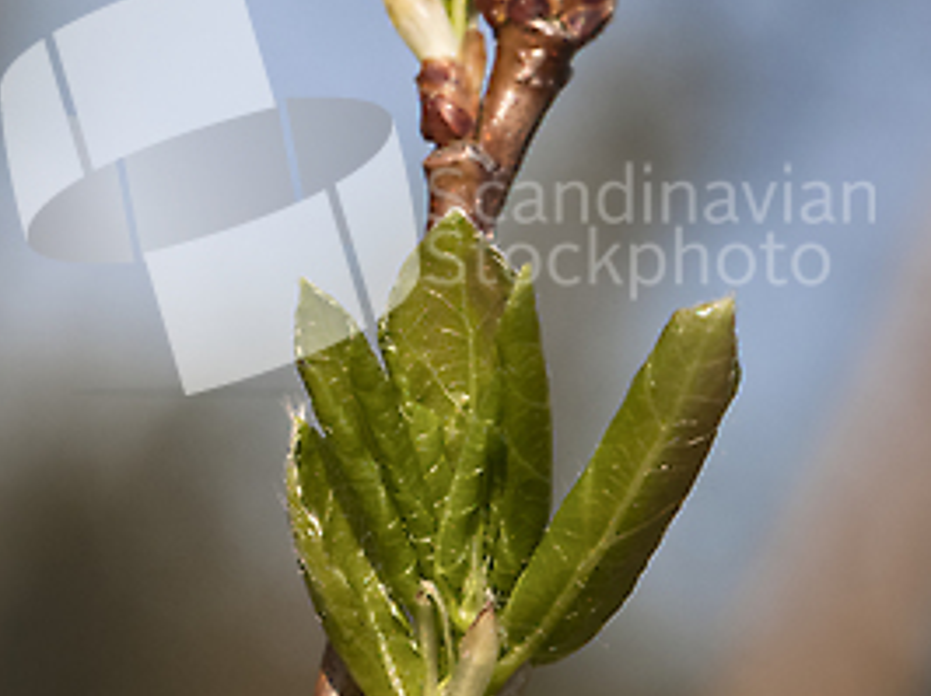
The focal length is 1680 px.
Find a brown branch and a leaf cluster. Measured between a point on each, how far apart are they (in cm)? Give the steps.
Brown branch: pixel (477, 190), depth ≈ 7.9 cm
Leaf cluster: pixel (477, 473), depth ≈ 7.5 cm
Offset in the image plane ≈ 1.3 cm
Depth offset = 7.9 − 7.5 = 0.4 cm
Total distance = √(offset in the image plane² + depth offset²) = √(1.3² + 0.4²) = 1.4 cm
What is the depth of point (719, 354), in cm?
7.0
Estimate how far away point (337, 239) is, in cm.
10.3
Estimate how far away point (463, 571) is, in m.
0.08
